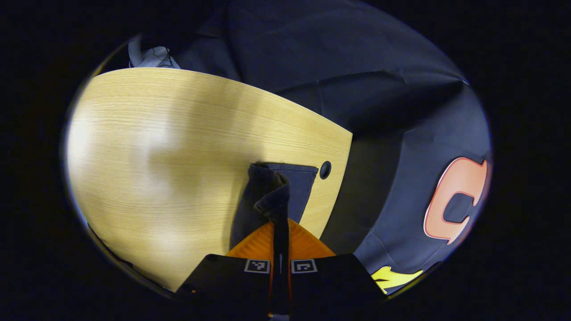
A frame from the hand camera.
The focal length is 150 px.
> Looking at this photo, what's the depth of the bunched cuff at column 270, row 200?
Somewhere near 148 mm.
> Next: point column 312, row 89 or point column 378, row 171, which is closer to the camera?
It's point column 378, row 171.
> I need to know if point column 315, row 156 is closer than 800 mm to the camera.
yes
> What's the camera's distance to point column 333, row 201?
Roughly 467 mm.
> From the camera, how far is point column 261, row 136?
233 mm or so.
> Would point column 179, row 103 be more than 80 mm from the camera in this shot?
yes
